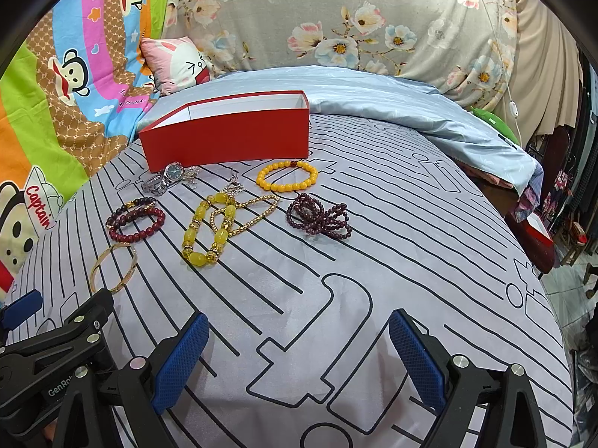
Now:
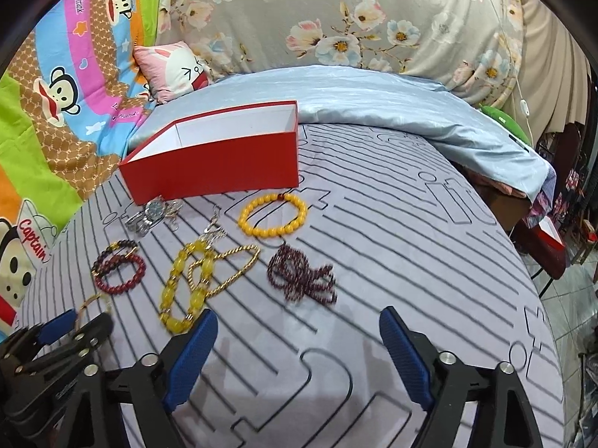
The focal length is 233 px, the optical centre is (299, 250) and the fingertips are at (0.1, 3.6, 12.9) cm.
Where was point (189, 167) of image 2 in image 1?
[209, 135]
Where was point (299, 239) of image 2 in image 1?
[312, 194]
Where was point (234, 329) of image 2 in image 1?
[259, 260]
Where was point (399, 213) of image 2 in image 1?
[398, 180]
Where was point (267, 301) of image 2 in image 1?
[288, 238]
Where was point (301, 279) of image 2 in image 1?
[319, 218]
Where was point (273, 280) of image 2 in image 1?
[291, 222]
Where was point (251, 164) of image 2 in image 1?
[267, 134]
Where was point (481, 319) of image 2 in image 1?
[475, 261]
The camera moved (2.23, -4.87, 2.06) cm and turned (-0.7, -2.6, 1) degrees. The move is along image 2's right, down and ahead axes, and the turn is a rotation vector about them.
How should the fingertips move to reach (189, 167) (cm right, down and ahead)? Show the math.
Match in image 1: (209, 135)
Lens distortion: too large to triangulate
Depth ≈ 22.6 cm
Right of the camera ≈ -12.2 cm
Down from the camera ≈ -9.2 cm
From the fingertips = (right, down, depth) − fingertips = (-12.2, -9.2, 22.6) − (0.1, 3.6, 12.9) = (-12.3, -12.8, 9.7) cm
Would closing now pinch that exact spot? no
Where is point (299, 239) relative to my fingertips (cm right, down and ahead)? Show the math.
Match in image 1: (312, 194)
Lens distortion: small
With the camera's turn undone = (312, 194) rotated by (0.7, 2.6, -1) degrees = (322, 190)
Disparity in y = 190 − 239 = -49 px
Pixels from centre = 190 − 250 = -60 px
Depth = (focal length × move down − pixels from centre × move ahead) / disparity = (233 × (-4.87) − (-60) × 2.06) / (-49) = (-1134.71 − (-123.6)) / (-49) = -1011.11 / (-49) = 20.6 cm
Right of the camera = (x − centre x) × depth / focal length = (299 − 299) × 20.6 / 233 = 0.0 cm
Down from the camera = (y − centre y) × depth / focal length = (239 − 250) × 20.6 / 233 = -1.0 cm
From the fingertips = (right, down, depth) − fingertips = (0.0, -1.0, 20.6) − (0.1, 3.6, 12.9) = (-0.1, -4.6, 7.7) cm
Would closing now pinch that exact spot? no
